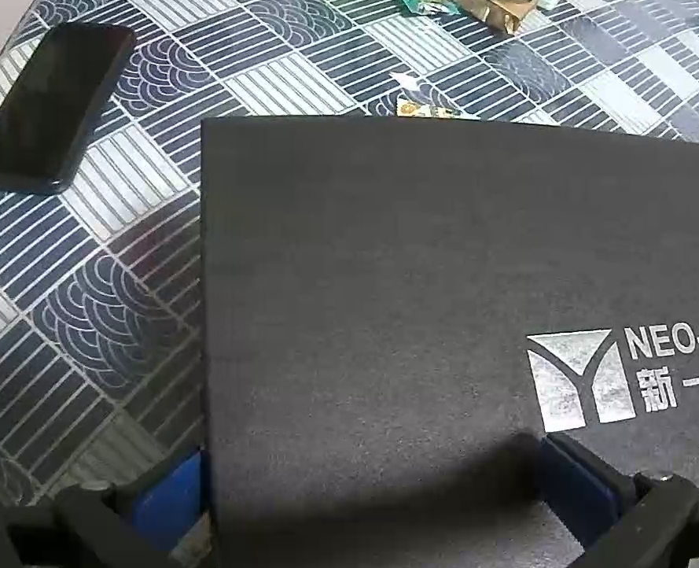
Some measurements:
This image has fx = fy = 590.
Input: which one closer to camera, the worktop near <42, 325> or the spot at <246, 525>?
(A) the worktop near <42, 325>
(B) the spot at <246, 525>
Output: B
Input: The spot at <108, 551> and the spot at <430, 191>: which of them is farther from the lens?
(A) the spot at <108, 551>
(B) the spot at <430, 191>
Output: B
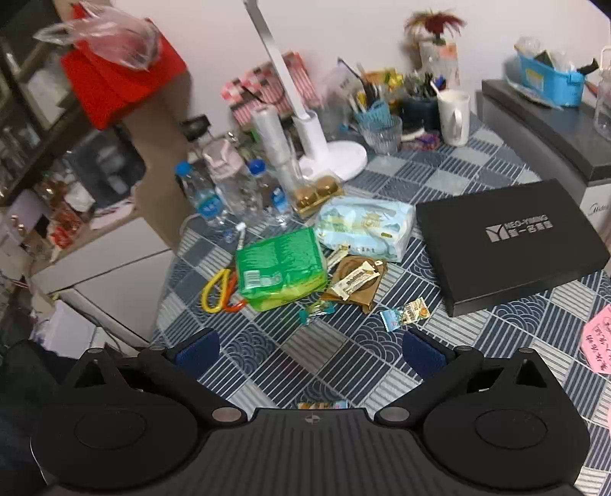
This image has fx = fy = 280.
Input: which one closer to camera, the green pack near <281, 263> or the small blue-and-yellow candy near <406, 314>?
(A) the small blue-and-yellow candy
(B) the green pack
Output: A
Input: The spot at <128, 124> and the green candy near <317, 310>: which of them is farther from the lens?
(A) the green candy near <317, 310>
(B) the spot at <128, 124>
Output: B
